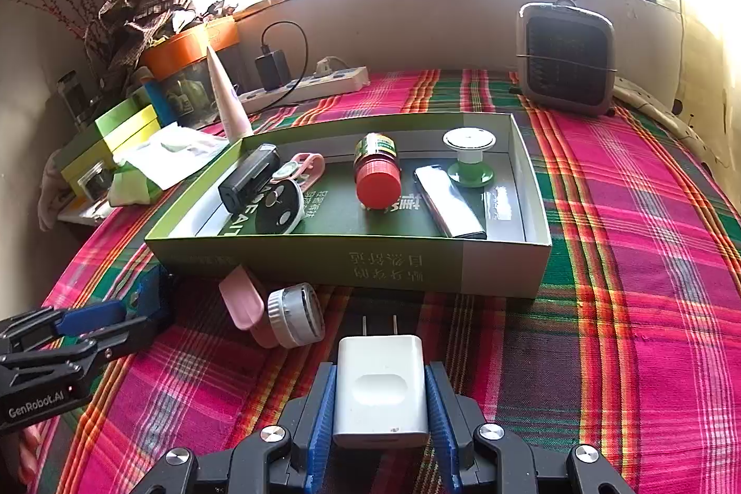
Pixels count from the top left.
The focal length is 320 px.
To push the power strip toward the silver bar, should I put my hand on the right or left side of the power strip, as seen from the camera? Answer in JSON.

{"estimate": "left"}

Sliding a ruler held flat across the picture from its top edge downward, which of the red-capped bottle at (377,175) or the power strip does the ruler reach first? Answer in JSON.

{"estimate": "the power strip"}

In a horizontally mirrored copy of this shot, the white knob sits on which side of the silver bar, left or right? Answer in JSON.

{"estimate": "right"}

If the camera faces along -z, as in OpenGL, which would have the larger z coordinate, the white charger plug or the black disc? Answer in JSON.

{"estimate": "the white charger plug"}

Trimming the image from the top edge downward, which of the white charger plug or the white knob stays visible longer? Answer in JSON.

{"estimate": "the white charger plug"}

